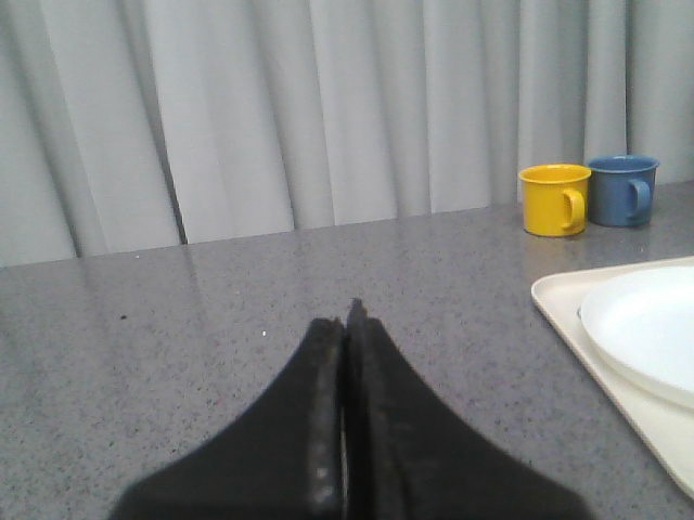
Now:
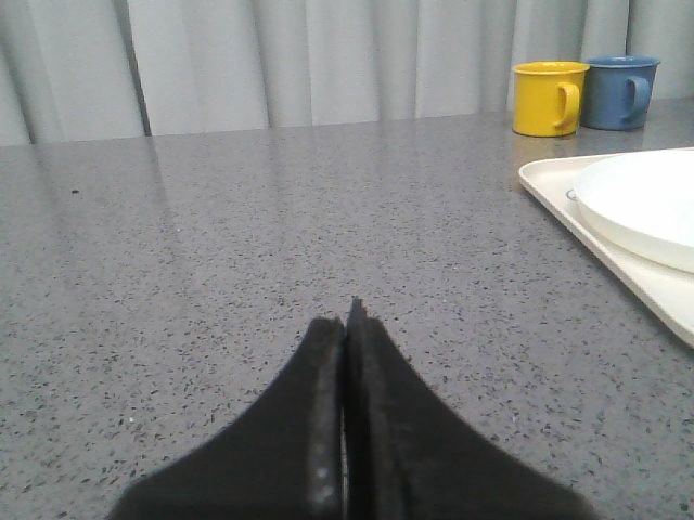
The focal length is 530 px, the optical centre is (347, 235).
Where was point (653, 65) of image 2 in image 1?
[652, 168]
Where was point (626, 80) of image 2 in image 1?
[627, 184]
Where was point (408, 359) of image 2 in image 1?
hidden
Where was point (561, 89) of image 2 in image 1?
[565, 196]
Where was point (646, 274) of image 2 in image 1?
[649, 411]
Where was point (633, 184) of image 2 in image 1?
[638, 301]
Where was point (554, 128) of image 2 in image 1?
[563, 229]
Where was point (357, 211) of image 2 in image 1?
hidden
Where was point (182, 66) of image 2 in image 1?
[214, 180]
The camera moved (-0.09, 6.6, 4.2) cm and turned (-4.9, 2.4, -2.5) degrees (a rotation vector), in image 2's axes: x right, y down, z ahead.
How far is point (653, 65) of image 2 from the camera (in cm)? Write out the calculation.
Same point in image 1: (652, 168)
Lens distortion: small
Without the rotation = (652, 168) rotated by (4.9, -2.4, 2.5) degrees = (630, 136)
Disparity in y = 136 - 65 = 71 px
Pixels from centre = 136 - 235 = -99 px
Depth = (focal length * move down - pixels from centre * move ahead) / disparity = (530 * 6.6 - (-99) * 4.2) / 71 = (3498 - (-415.8)) / 71 = 3913.8 / 71 = 55.1 cm
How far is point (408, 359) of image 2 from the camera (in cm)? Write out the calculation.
Same point in image 1: hidden, so can't triangulate
Depth ~ 24.5 cm
